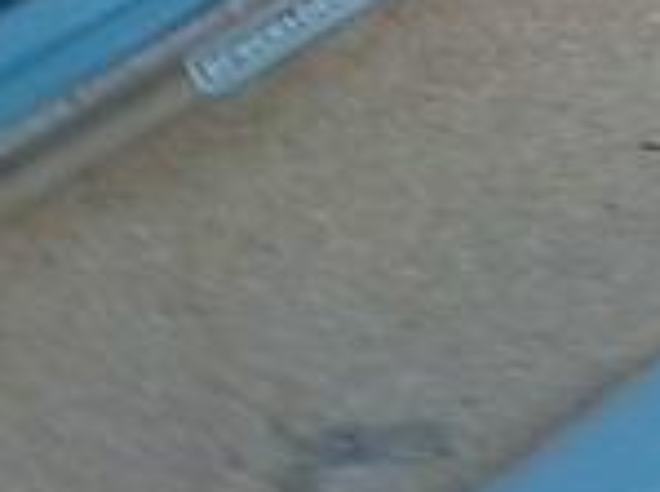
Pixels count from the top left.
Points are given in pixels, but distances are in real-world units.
Pixel x=440, y=405 to pixel x=2, y=330, how far?
About 11.8 cm, straight-line.
Pixel x=117, y=241 to pixel x=564, y=64, how far?
About 13.7 cm, straight-line.
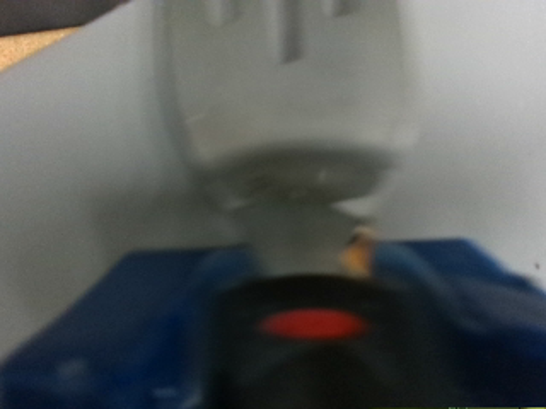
Pixel x=89, y=171 to pixel x=46, y=120, how far?
About 1.2 cm, straight-line.
Pixel x=89, y=191 to pixel x=480, y=101, how far?
About 7.0 cm, straight-line.
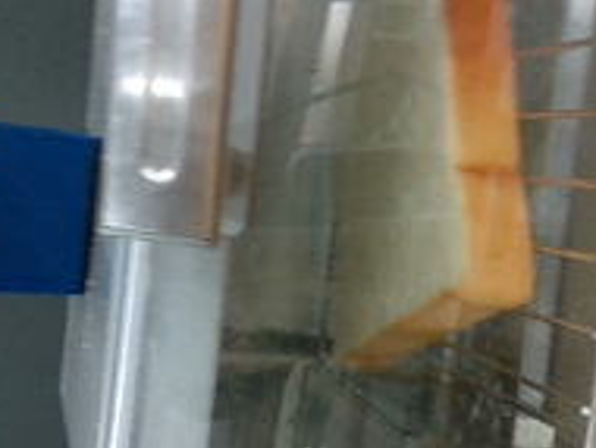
Pixel x=161, y=336 to pixel x=120, y=86, how far?
About 7.3 cm, straight-line.
Pixel x=139, y=383 to pixel x=468, y=86, how far?
About 12.7 cm, straight-line.
